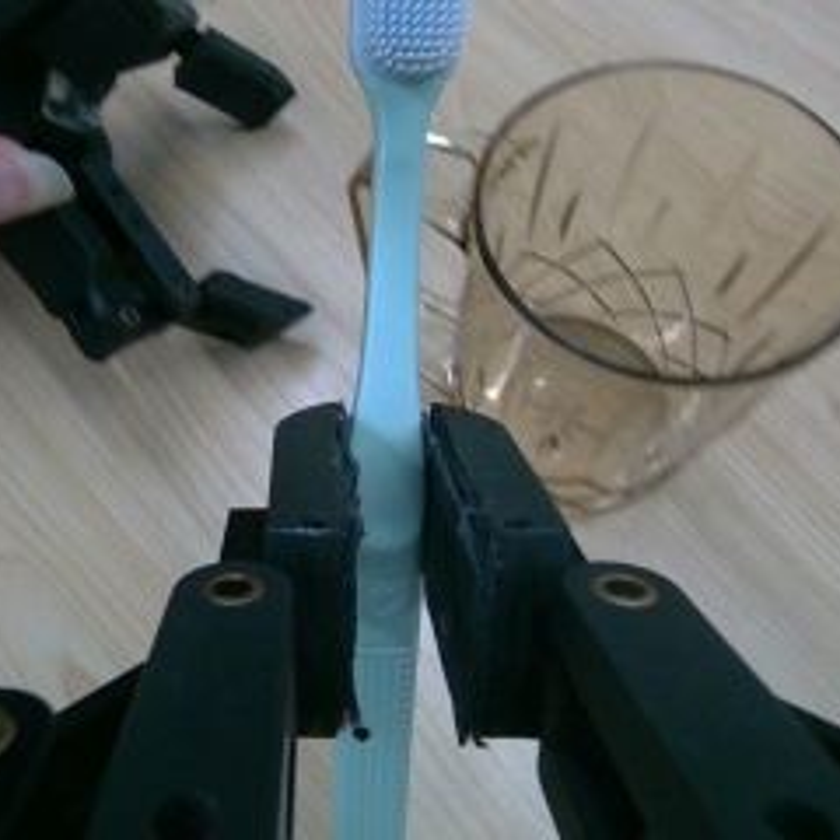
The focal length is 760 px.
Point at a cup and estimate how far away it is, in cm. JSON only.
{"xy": [663, 222], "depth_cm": 19.6}
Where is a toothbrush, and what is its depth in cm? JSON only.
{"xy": [386, 425], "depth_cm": 9.7}
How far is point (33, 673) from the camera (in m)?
0.22
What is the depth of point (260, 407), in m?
0.25
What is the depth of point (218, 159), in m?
0.30
